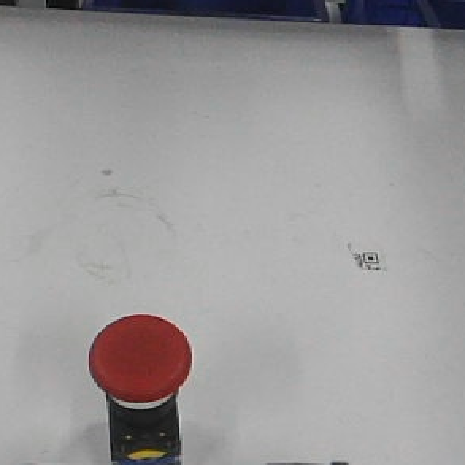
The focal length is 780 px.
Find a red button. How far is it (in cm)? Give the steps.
Pixel: (140, 354)
Endpoints: (89, 358), (191, 358)
Span in pixels = 191 - 89 = 102 px
Actual span: about 3.8 cm
Distance from the camera = focal length * actual span / span in pixels = 780 * 3.8 / 102 = 29.1 cm
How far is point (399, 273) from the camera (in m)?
0.419
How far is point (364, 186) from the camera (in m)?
0.458
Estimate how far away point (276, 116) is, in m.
0.495
